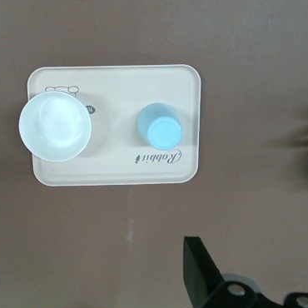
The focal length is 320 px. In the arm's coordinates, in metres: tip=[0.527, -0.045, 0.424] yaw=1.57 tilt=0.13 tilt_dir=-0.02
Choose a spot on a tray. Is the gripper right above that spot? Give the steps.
Tray: at (116, 168)
Where the gripper would land: (104, 104)
Gap right in the picture ≈ 0.019 m
Gap up in the picture ≈ -0.122 m
Picture right, in the arm's axes = (cos(yaw), sin(yaw)) = (cos(1.57), sin(1.57)) = (0.001, 1.000)
Picture up, in the arm's axes = (-sin(yaw), cos(yaw)) = (-1.000, 0.001)
Move = gap right × picture right + gap up × picture up = 0.019 × (0.001, 1.000) + (-0.122) × (-1.000, 0.001) = (0.122, 0.019) m
New position = tip + move = (0.527, -0.045) + (0.122, 0.019) = (0.649, -0.026) m
Distance to move = √(0.122² + 0.019²) = 0.123 m
Lined up (within 0.02 m)? 0.123 ≥ 0.02, so no
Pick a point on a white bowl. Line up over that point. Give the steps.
White bowl: at (55, 126)
Where the gripper would land: (104, 104)
Gap right in the picture ≈ -0.088 m
Gap up in the picture ≈ -0.034 m
Picture right, in the arm's axes = (cos(yaw), sin(yaw)) = (cos(1.57), sin(1.57)) = (0.001, 1.000)
Picture up, in the arm's axes = (-sin(yaw), cos(yaw)) = (-1.000, 0.001)
Move = gap right × picture right + gap up × picture up = -0.088 × (0.001, 1.000) + (-0.034) × (-1.000, 0.001) = (0.034, -0.088) m
New position = tip + move = (0.527, -0.045) + (0.034, -0.088) = (0.561, -0.133) m
Distance to move = √(0.034² + (-0.088)²) = 0.094 m
Lined up already (within 0.02 m)? 0.094 ≥ 0.02, so no
